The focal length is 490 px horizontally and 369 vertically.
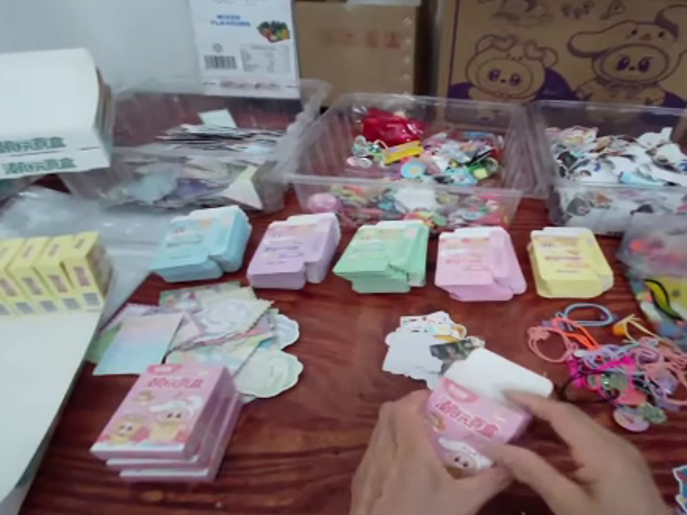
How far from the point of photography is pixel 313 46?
1.070 metres

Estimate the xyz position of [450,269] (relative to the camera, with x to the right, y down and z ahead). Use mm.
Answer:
(134, 20, 586)

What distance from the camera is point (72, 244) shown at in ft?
1.900

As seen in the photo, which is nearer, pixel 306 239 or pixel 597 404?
pixel 597 404

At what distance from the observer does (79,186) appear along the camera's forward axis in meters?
0.784

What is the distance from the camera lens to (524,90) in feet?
3.236

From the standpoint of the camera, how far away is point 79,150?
605 millimetres

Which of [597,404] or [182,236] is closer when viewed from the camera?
[597,404]

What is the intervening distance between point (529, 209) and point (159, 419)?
25.38 inches

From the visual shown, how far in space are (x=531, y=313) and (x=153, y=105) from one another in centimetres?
86.7

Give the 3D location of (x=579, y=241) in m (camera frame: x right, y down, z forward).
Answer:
(0.320, -0.029, 0.616)

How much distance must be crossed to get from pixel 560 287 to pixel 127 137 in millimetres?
792

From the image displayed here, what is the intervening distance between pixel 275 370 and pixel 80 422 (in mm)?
176

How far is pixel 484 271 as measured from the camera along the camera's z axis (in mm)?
566

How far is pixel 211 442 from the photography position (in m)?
0.418

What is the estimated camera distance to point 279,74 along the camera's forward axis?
113.2cm

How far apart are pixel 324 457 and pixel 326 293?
0.255 meters

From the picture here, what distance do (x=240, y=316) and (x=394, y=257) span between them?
0.197 m

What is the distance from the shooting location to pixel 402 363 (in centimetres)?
50.2

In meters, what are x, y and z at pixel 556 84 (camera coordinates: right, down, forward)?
(0.443, -0.478, 0.950)
